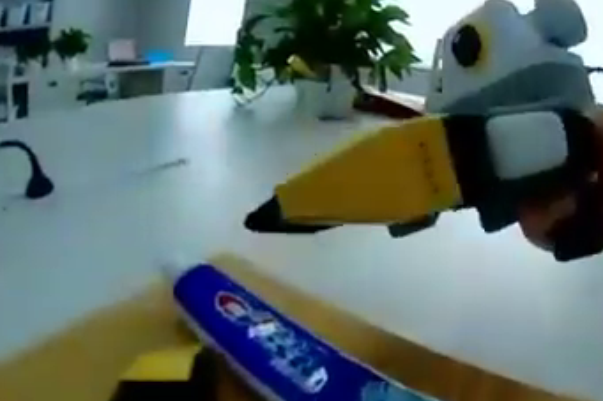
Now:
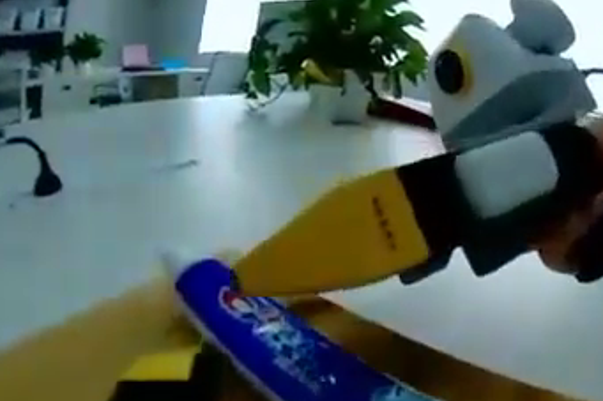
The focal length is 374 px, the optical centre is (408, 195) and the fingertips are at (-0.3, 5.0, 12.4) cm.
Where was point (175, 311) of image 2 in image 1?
[174, 316]
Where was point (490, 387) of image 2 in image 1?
[471, 381]
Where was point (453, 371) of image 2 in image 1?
[436, 366]
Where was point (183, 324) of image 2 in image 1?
[181, 328]
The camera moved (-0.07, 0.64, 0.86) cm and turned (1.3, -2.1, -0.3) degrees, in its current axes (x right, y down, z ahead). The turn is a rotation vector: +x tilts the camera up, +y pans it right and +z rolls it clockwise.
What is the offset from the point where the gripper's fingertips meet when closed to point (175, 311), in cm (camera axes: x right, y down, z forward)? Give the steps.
In image 1: (174, 316)
Lens distortion: too large to triangulate
Estimated depth ≈ 13.4 cm
Right of the camera ≈ -10.1 cm
Down from the camera ≈ 5.1 cm
From the fingertips = (right, down, depth) - fingertips = (-10.1, 5.1, 13.4) - (-0.3, 5.0, 12.4) = (-9.8, 0.1, 1.0) cm
Is that point where the fingertips would close? no
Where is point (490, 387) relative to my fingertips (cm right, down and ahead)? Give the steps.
In image 1: (471, 381)
Lens distortion: too large to triangulate
Estimated depth ≈ 13.0 cm
Right of the camera ≈ 3.2 cm
Down from the camera ≈ 7.5 cm
From the fingertips = (right, down, depth) - fingertips = (3.2, 7.5, 13.0) - (-0.3, 5.0, 12.4) = (3.5, 2.5, 0.6) cm
Is that point where the fingertips would close? no
